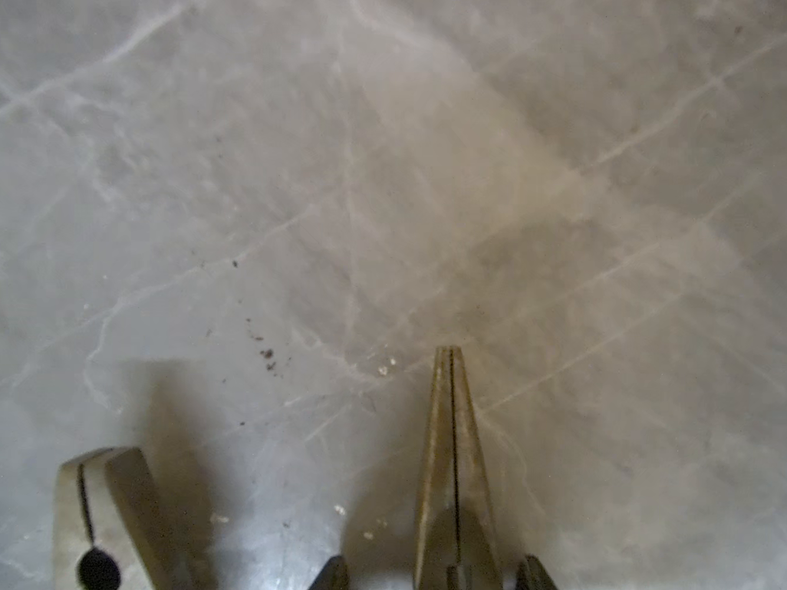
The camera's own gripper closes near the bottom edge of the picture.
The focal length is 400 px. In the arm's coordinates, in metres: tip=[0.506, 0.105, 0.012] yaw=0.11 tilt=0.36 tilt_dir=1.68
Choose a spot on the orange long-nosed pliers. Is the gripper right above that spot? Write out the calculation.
Orange long-nosed pliers: pixel (452, 486)
Going straight down, the gripper lands at: (428, 579)
Error right in the picture ≈ 0.005 m
Error up in the picture ≈ 0.028 m
Picture right, in the arm's axes = (cos(yaw), sin(yaw)) = (cos(0.11), sin(0.11)) = (0.994, 0.110)
Picture up, in the arm's axes = (-sin(yaw), cos(yaw)) = (-0.110, 0.994)
Move = error right × picture right + error up × picture up = 0.005 × (0.994, 0.110) + 0.028 × (-0.110, 0.994) = (0.002, 0.028) m
New position = tip + move = (0.506, 0.105) + (0.002, 0.028) = (0.508, 0.133) m
Distance to move = √(0.002² + 0.028²) = 0.028 m
Lined up (within 0.02 m)? 0.028 ≥ 0.02, so no
